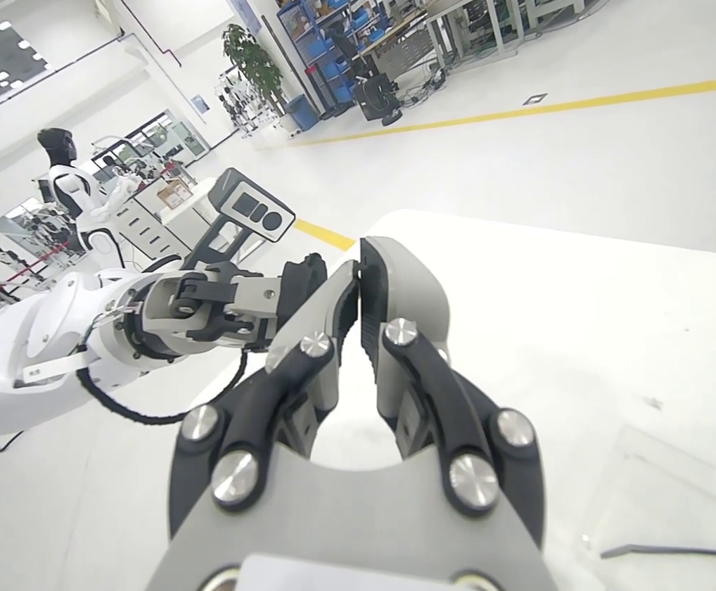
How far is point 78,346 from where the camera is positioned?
0.781 feet

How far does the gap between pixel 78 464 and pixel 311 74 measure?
4937mm

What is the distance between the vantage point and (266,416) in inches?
2.86

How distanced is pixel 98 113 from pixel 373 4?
4721 millimetres

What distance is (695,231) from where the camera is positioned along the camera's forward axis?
1034 mm

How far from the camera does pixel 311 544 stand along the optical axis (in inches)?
2.22

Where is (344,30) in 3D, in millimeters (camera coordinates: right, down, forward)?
(-177, -3405, 3590)

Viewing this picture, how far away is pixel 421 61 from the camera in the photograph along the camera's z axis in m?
3.581

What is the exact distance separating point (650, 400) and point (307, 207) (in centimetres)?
279.7

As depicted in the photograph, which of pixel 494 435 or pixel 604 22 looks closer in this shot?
pixel 494 435

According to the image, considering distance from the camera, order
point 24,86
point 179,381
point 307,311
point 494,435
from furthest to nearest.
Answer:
point 24,86 > point 179,381 > point 307,311 > point 494,435

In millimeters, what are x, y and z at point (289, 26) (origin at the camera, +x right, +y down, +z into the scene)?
(-942, -3698, 3832)

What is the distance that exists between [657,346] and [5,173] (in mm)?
7089

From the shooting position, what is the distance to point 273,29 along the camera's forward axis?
3.877 metres

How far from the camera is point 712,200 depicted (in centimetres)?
106.4

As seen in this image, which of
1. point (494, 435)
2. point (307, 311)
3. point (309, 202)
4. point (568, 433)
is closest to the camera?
point (494, 435)

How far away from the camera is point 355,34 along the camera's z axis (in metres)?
3.492

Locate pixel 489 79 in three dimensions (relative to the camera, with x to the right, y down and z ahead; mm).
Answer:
(1247, -2047, 2710)

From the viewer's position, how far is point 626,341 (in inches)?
12.28

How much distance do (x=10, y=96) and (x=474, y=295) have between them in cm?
708.7

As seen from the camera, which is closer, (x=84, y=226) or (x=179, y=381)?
(x=179, y=381)

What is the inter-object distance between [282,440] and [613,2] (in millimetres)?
4173

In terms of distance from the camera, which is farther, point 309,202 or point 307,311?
point 309,202
